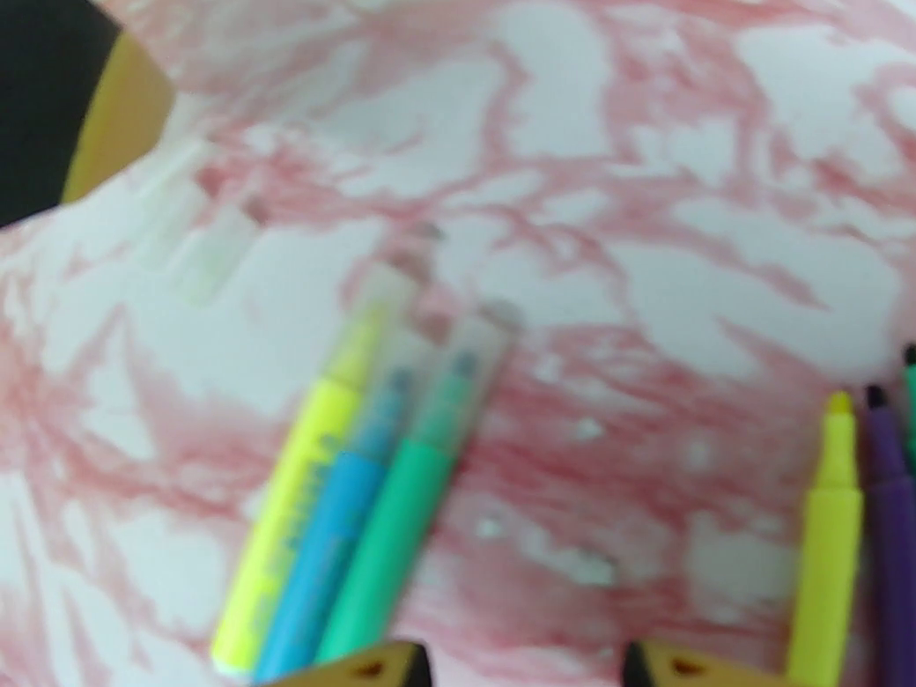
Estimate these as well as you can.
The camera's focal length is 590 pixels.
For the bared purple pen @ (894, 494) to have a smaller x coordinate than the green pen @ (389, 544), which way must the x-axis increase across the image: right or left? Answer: Left.
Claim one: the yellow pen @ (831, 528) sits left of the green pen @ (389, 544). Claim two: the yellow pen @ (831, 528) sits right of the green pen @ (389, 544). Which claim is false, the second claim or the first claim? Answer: The first claim.
